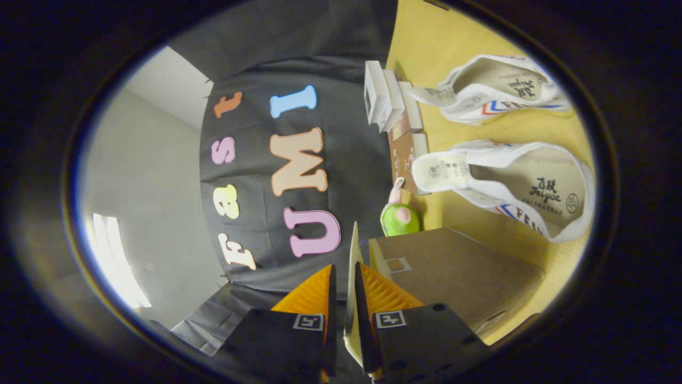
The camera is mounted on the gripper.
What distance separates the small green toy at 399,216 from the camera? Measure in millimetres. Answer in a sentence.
In camera coordinates, the small green toy at 399,216 has a depth of 439mm.
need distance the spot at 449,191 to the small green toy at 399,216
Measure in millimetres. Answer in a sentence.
The Euclidean distance from the spot at 449,191 to the small green toy at 399,216 measures 157mm.
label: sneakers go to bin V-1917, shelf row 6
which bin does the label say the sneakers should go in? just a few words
bin V-1917
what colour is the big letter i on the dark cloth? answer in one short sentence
the letter i is light blue.
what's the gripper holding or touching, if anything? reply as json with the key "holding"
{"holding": "a thin, pale yellowish object seen edge-on between the fingers"}
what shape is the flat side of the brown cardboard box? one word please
rectangular
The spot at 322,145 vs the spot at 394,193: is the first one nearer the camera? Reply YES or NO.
NO
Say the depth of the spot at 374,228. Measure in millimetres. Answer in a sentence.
The z-distance from the camera to the spot at 374,228 is 886mm.
